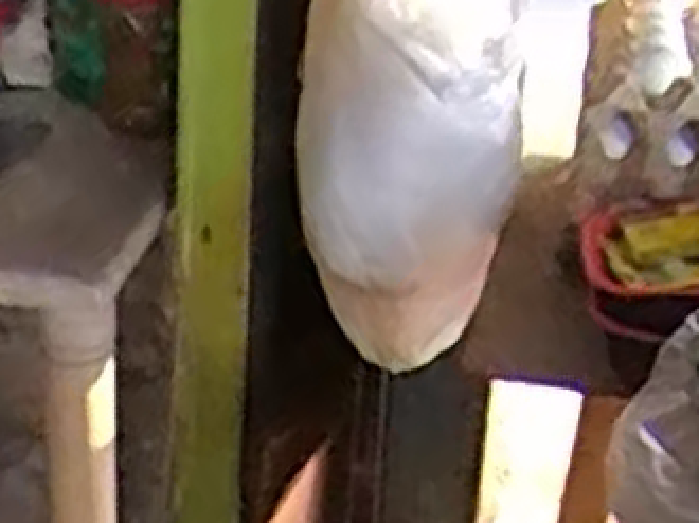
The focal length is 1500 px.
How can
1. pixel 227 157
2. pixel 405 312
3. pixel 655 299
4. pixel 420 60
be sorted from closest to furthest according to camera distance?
pixel 655 299
pixel 420 60
pixel 405 312
pixel 227 157

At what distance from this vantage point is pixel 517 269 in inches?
43.12

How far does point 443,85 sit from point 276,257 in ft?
1.433

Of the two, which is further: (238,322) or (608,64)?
(238,322)

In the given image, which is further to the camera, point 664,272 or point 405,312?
point 405,312

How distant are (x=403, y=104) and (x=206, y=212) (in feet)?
1.278

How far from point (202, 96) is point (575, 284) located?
1.464 ft

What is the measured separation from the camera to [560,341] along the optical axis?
1.029 metres

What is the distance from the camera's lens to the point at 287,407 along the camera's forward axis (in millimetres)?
1447

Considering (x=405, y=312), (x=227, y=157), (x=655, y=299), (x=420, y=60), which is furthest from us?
(x=227, y=157)

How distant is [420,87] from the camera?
3.340 ft

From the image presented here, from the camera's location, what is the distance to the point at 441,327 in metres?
1.129

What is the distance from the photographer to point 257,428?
146.8cm

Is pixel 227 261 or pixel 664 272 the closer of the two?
pixel 664 272

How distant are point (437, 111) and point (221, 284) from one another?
471 millimetres

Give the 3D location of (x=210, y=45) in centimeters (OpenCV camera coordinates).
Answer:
(-12.2, -19.1, 131.7)

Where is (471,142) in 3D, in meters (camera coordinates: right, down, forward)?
(0.086, -0.084, 1.062)

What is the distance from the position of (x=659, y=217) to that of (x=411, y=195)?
173mm

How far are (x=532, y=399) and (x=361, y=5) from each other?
1.194 metres

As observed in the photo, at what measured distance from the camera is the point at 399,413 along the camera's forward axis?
4.491ft

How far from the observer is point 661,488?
765 mm

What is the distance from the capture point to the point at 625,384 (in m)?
0.940

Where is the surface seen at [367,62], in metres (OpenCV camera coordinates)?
(0.013, -0.143, 1.073)
